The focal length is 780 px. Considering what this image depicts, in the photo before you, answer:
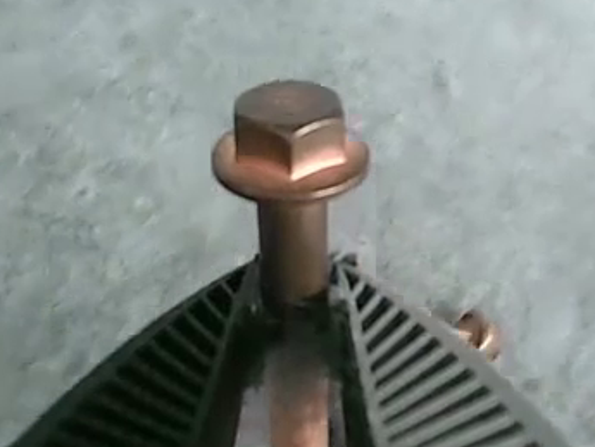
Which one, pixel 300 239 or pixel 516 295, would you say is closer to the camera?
pixel 300 239

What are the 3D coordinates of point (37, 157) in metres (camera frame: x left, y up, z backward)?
(0.079, 0.020, -0.240)

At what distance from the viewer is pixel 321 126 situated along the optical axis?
0.107 m

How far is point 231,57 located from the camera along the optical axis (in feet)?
0.981

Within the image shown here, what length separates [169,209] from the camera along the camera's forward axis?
0.249 m

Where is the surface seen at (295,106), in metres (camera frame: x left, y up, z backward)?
(0.000, 0.017, -0.110)

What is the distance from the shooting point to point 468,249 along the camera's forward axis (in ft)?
0.974

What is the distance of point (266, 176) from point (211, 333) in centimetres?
2.5

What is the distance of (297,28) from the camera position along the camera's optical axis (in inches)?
12.82

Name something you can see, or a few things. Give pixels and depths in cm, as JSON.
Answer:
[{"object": "copper bolt", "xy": [290, 247], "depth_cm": 11.7}]

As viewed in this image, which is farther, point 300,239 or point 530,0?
point 530,0

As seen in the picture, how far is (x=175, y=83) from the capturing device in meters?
0.279

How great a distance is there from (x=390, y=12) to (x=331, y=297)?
263 mm

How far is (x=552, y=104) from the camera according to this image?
37.7 centimetres

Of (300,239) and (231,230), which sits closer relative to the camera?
(300,239)

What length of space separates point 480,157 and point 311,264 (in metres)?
0.226

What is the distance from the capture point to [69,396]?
0.336 ft

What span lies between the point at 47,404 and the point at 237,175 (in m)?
0.119
